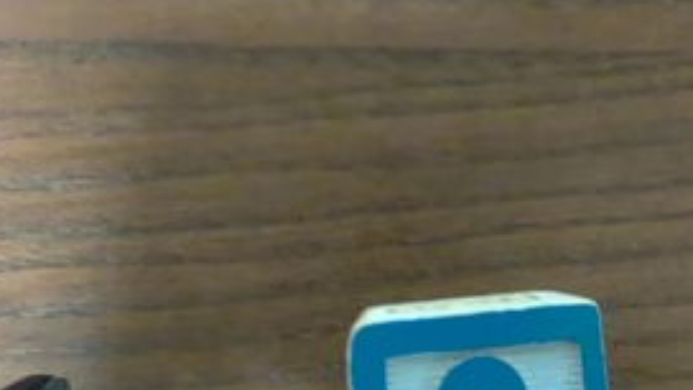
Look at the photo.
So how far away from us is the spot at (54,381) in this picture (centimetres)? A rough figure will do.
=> 10 centimetres.
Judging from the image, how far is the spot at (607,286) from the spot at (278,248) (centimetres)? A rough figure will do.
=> 5 centimetres.
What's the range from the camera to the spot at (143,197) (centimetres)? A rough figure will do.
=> 13 centimetres.
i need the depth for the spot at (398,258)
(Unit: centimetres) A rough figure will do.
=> 13 centimetres.
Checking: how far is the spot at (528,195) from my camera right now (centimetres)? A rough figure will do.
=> 13 centimetres.
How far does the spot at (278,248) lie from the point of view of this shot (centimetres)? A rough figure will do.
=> 13 centimetres.
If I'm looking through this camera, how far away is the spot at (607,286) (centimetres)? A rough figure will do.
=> 13 centimetres.
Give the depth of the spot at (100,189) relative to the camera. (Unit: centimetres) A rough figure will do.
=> 13 centimetres.
